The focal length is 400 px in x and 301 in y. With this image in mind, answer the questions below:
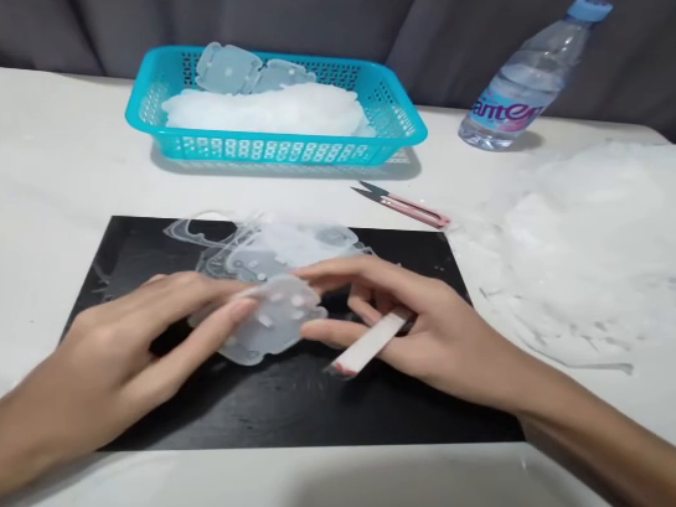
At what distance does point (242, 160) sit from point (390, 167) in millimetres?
163

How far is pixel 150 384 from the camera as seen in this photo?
7.19 inches

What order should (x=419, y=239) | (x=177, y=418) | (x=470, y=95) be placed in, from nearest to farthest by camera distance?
(x=177, y=418), (x=419, y=239), (x=470, y=95)

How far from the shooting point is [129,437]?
0.759 feet

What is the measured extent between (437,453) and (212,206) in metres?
0.279

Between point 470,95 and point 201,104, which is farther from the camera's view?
point 470,95

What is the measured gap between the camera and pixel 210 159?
1.216ft

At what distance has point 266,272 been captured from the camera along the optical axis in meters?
0.306

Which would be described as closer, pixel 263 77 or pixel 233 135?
pixel 233 135

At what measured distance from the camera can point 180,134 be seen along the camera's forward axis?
1.069 feet

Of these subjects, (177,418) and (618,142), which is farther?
(618,142)

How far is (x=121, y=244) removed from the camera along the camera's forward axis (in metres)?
0.297

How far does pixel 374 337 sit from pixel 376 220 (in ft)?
0.569

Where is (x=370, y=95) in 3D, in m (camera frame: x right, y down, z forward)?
(0.039, -0.258, 0.467)

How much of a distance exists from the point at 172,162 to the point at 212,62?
177mm

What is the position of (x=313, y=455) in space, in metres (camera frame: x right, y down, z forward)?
(-0.015, 0.142, 0.230)

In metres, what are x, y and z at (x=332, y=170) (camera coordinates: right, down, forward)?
(-0.006, -0.117, 0.410)

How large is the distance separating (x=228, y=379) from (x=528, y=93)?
18.27 inches

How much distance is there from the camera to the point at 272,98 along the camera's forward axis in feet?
1.317

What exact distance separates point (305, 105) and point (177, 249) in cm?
24.1

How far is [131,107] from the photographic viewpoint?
1.032ft

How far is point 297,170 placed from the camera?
0.400 meters

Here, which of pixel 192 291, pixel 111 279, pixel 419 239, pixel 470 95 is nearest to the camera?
pixel 192 291
